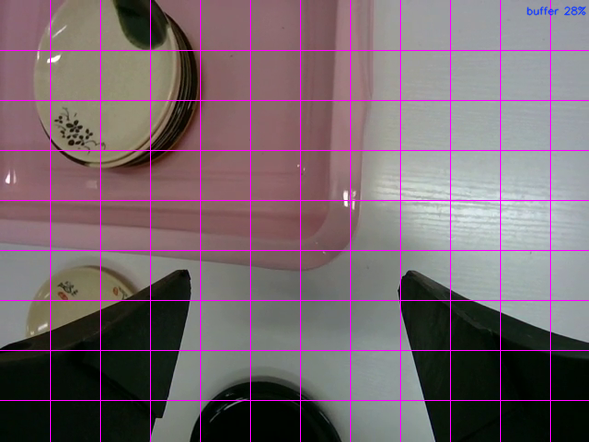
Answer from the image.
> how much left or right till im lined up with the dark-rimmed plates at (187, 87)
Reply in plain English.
Best guess: 9.4 centimeters to the left.
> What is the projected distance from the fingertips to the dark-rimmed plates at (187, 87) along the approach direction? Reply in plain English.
About 21.3 centimeters along the axis.
